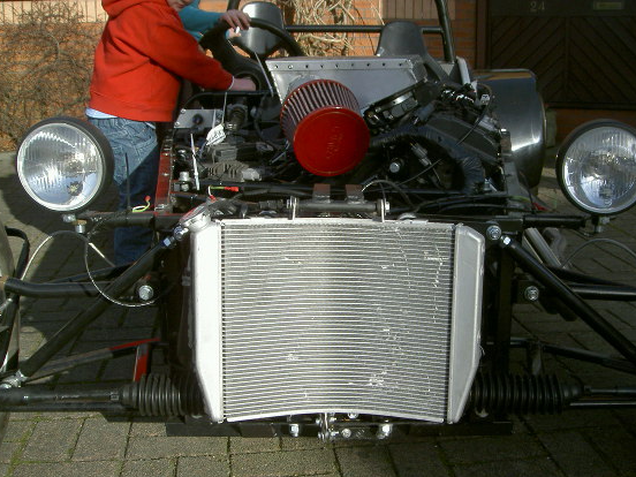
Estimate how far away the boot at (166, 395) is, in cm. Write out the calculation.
Endpoints: (119, 399), (202, 399)
True size ≈ 12.6 cm
Size in pixels = 202 − 119 = 83 px
Focal length ≈ 830 px
Distance = focal length × true size / size in pixels = 830 × 12.6 / 83 = 126.0 cm
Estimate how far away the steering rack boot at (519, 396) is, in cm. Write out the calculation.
Endpoints: (470, 393), (581, 395)
True size ≈ 16.6 cm
Size in pixels = √((581 − 470)² + (395 − 393)²) = 111 px
Distance = focal length × true size / size in pixels = 830 × 16.6 / 111 = 124.1 cm
